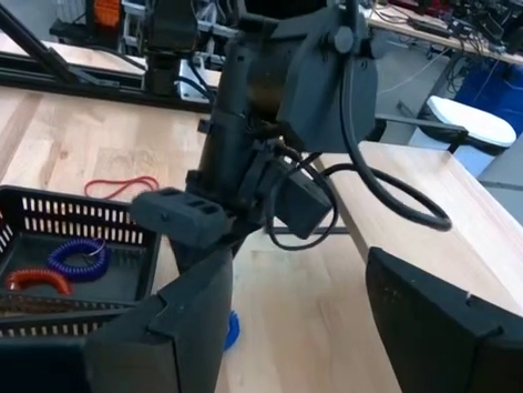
(1) Is the gripper currently to the right of the purple coil, so that it must move left?
Solution: Yep
